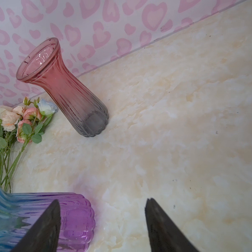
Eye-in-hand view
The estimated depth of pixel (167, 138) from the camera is 32 cm.
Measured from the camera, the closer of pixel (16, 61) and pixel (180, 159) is pixel (180, 159).
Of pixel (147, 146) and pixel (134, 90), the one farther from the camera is pixel (134, 90).
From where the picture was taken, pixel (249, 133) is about 28 cm away.
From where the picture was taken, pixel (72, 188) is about 33 cm away.
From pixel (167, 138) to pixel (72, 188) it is 25 cm.
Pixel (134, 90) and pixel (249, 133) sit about 25 cm from each other.
